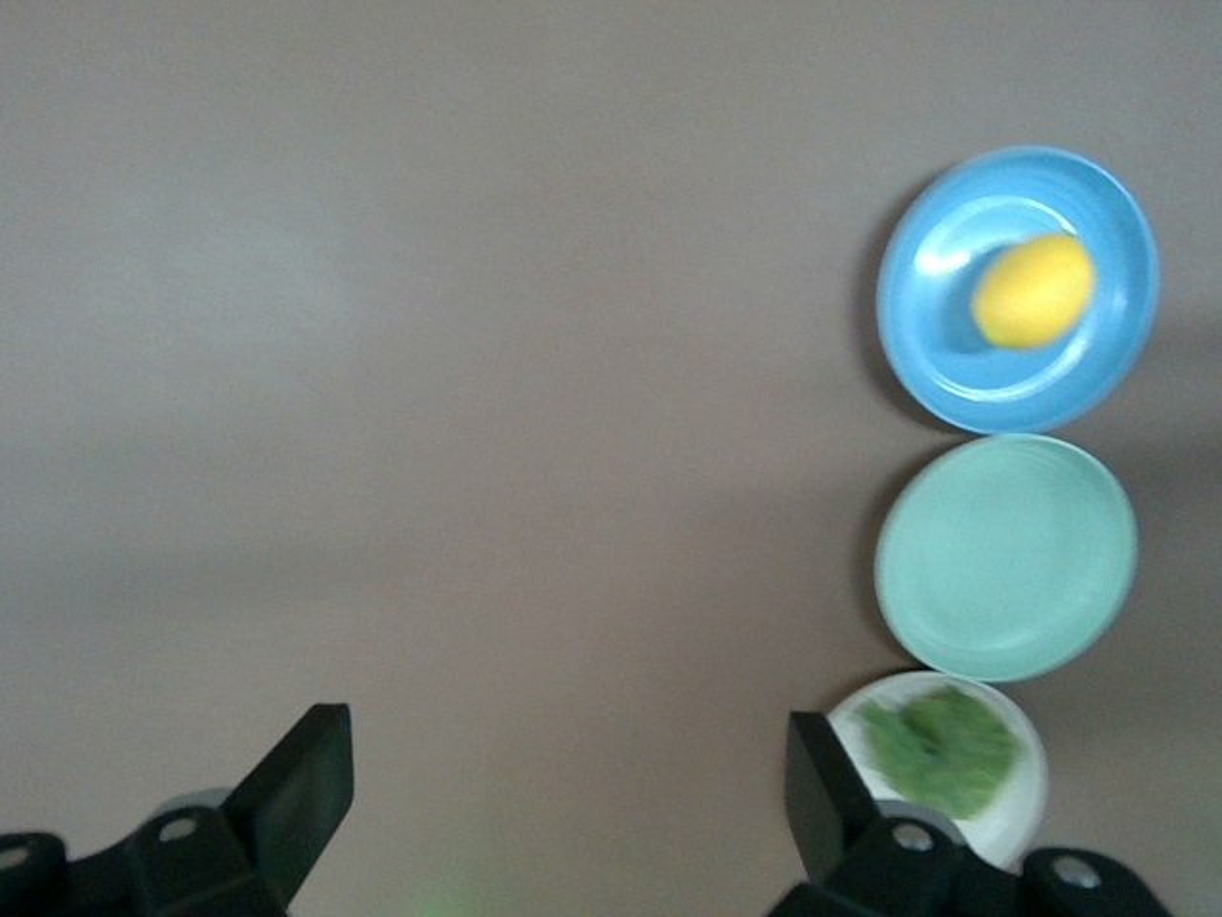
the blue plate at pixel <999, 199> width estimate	19.9 cm
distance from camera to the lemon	48.5 cm
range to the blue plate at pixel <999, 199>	52.0 cm
